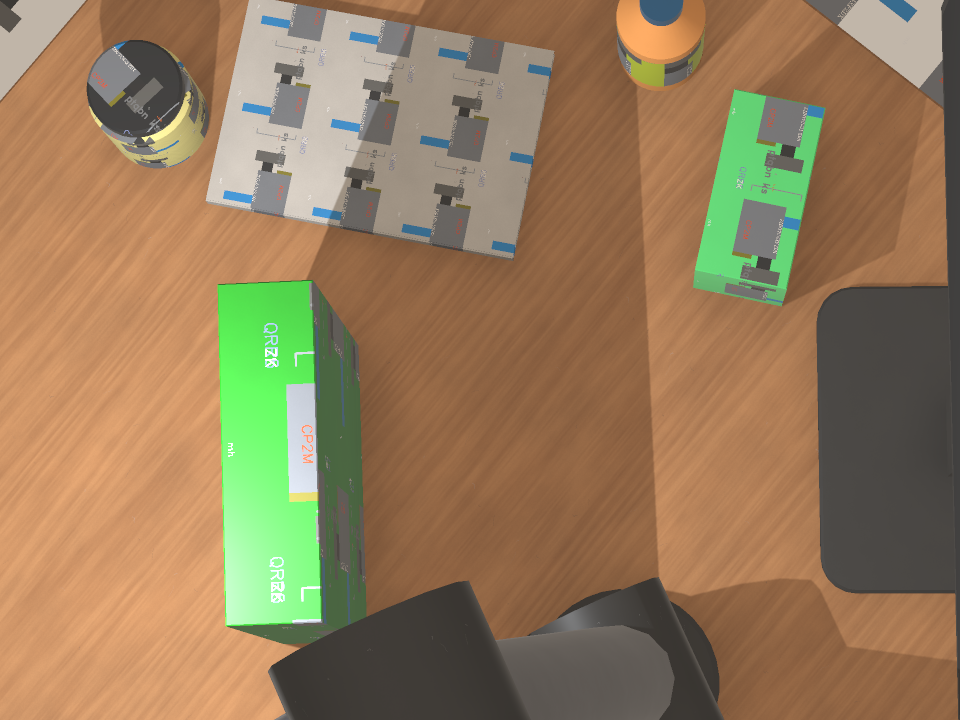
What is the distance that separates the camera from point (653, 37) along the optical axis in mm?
1933

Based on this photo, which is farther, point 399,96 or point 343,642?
point 399,96

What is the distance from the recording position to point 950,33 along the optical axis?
1.850m

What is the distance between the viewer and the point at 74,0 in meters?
2.905

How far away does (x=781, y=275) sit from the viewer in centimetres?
193.9

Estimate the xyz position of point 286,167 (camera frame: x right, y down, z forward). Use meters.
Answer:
(-0.141, -0.141, 2.036)

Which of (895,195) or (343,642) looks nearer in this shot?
(343,642)

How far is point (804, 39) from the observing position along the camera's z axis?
2039mm

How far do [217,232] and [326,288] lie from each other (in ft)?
0.299

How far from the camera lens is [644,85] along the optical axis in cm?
203.3

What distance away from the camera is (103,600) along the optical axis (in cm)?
201.1

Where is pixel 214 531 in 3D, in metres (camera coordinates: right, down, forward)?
(-0.192, 0.124, 2.014)

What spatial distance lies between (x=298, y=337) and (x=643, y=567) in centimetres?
37.8

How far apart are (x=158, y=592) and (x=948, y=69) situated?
67.1cm

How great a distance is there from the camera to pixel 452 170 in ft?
6.657

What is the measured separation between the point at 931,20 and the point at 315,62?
1001 mm

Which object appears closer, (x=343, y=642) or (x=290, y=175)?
(x=343, y=642)
